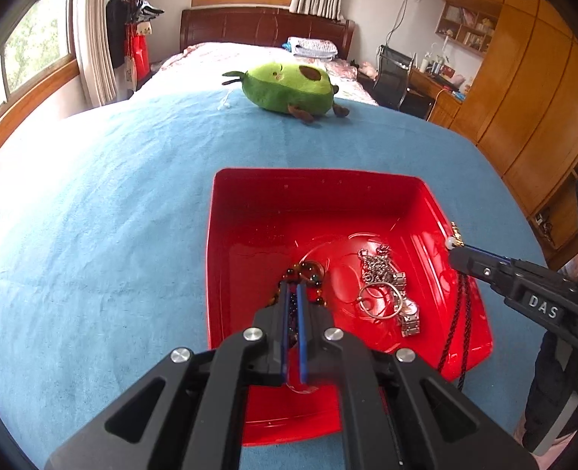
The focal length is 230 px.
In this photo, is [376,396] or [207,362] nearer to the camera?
[376,396]

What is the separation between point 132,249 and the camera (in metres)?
0.220

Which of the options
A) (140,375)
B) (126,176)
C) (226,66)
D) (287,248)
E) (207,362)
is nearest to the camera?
(207,362)

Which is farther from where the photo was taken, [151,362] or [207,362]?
[151,362]

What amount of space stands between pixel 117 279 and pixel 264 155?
0.263 m

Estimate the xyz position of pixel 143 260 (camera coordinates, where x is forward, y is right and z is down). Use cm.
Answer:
(21.6, -15.9, 2.7)

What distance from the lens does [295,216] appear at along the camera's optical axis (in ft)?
0.915

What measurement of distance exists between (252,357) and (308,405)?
14.6 centimetres

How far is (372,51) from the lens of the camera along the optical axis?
1.957 meters

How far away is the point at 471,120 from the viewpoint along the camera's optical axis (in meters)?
1.333

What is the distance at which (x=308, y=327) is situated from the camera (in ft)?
0.280

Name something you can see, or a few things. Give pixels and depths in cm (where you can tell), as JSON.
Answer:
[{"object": "red tray", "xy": [212, 250]}, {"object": "green avocado plush", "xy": [287, 86], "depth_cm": 36.1}, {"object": "thin silver bangle", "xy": [361, 300]}, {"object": "blue cloth", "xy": [103, 212], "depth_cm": 23.9}, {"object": "watch", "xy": [404, 311], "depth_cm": 21.4}]

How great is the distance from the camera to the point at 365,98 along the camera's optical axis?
1.439m

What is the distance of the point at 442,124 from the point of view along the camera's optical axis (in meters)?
1.676

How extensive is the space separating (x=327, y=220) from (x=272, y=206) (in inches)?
2.78

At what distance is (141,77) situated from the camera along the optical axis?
1.399m

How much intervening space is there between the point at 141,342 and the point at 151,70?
2.369 meters

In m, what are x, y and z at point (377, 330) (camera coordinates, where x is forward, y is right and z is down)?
(0.213, 0.092, 0.099)
